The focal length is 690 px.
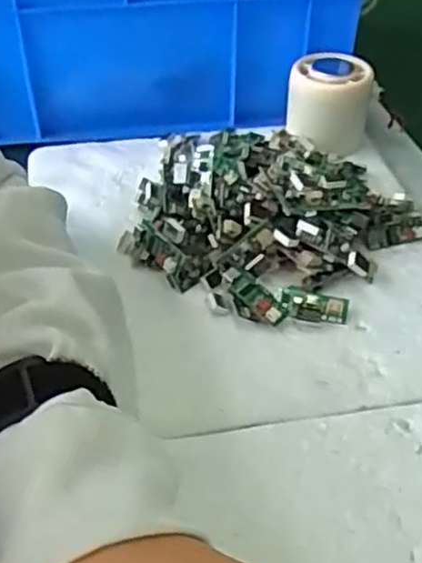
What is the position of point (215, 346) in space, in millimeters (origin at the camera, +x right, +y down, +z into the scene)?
(2, 34, 354)

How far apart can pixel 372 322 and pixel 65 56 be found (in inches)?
11.65

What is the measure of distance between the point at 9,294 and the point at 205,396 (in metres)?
0.11

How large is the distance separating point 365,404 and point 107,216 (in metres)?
0.20

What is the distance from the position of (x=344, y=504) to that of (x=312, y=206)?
176 mm

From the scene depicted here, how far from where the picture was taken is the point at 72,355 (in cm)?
26.0

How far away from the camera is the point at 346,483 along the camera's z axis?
0.30 meters

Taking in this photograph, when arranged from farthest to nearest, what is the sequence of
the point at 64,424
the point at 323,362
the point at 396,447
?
the point at 323,362
the point at 396,447
the point at 64,424

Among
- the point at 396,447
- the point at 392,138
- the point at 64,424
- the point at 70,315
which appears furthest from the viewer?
the point at 392,138

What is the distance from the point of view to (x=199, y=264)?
39.4 centimetres

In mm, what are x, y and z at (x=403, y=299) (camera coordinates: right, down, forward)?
(106, 10, 390)

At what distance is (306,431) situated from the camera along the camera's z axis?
1.049 feet

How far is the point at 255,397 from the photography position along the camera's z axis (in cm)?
33.4

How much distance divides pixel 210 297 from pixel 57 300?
12.1cm

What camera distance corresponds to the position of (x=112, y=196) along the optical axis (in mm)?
461

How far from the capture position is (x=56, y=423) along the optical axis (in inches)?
8.85

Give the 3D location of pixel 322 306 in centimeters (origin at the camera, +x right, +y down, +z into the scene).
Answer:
(5.9, 1.4, 37.4)

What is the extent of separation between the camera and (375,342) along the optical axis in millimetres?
362

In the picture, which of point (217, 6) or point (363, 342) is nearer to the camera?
point (363, 342)

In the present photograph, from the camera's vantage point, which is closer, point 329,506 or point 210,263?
point 329,506

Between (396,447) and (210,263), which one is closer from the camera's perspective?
(396,447)

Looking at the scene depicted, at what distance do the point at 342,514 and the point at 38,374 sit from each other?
13.7 cm

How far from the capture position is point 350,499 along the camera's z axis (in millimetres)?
292
